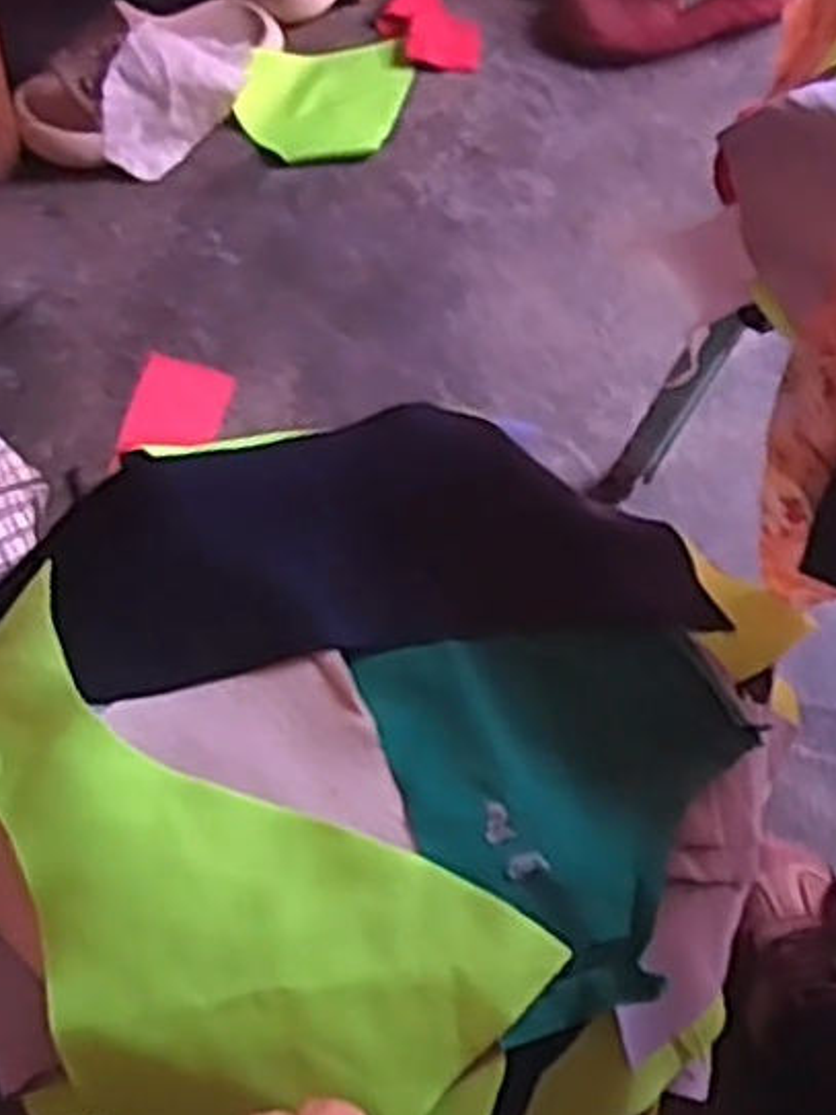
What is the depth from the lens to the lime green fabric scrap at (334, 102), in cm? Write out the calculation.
Edge pixels: (231, 109), (409, 95)
Physical size across the line of sight ≈ 13.6 cm
Size in pixels = √((409 − 231)² + (109 − 95)²) = 179 px
Focal length ≈ 1330 px
Depth = focal length × physical size / size in pixels = 1330 × 13.6 / 179 = 101.1 cm
